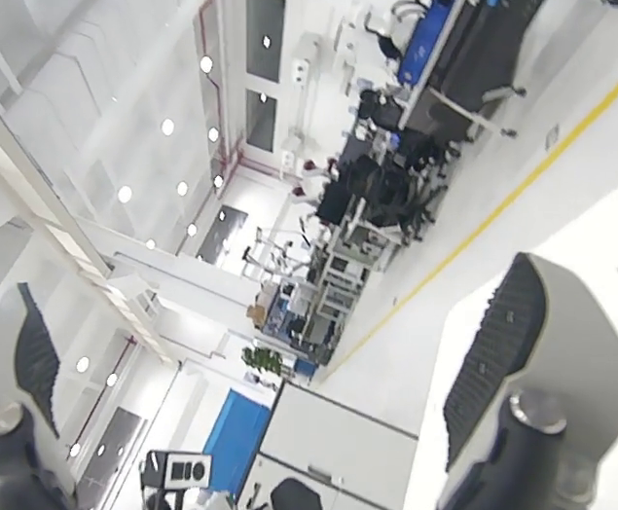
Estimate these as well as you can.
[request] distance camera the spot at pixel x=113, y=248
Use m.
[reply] 5.465 m
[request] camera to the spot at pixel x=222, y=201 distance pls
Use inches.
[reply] 328.1 in
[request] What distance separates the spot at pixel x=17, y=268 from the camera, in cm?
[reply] 471.1 cm
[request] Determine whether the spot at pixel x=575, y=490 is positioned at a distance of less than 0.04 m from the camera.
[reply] no
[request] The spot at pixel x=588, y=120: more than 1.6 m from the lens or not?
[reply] yes
